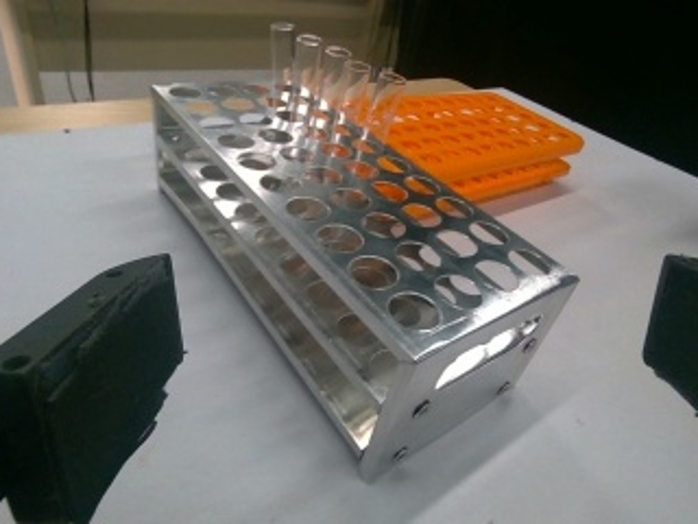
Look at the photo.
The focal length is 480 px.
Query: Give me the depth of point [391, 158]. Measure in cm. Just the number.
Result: 26.8
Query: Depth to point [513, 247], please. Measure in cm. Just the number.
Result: 21.3
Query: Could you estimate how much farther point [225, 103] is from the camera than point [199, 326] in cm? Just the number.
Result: 4.2
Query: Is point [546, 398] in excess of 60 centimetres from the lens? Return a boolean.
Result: False
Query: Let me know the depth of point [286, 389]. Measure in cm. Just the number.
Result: 22.0
